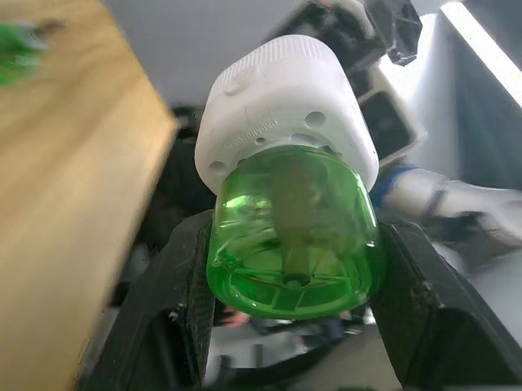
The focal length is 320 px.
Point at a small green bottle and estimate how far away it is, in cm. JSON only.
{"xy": [296, 252], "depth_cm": 6.9}
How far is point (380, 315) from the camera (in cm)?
7.8
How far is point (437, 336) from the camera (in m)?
0.061
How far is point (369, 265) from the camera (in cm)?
7.0
